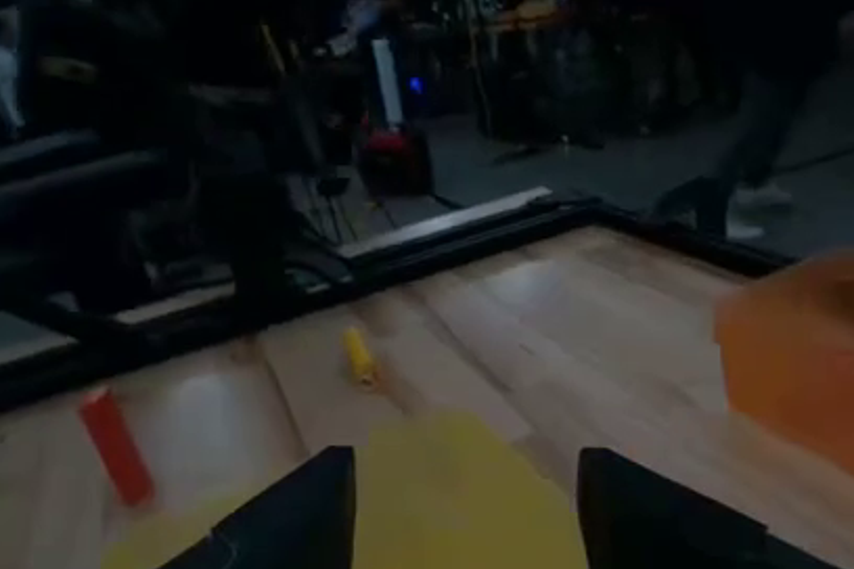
How far should I advance the hand so its fingertips are level with the red block at pixel column 101, row 417? No need to be exact.
Answer: 11 inches
Which way is the red block at pixel column 101, row 417 from the gripper, left or right?
Answer: left
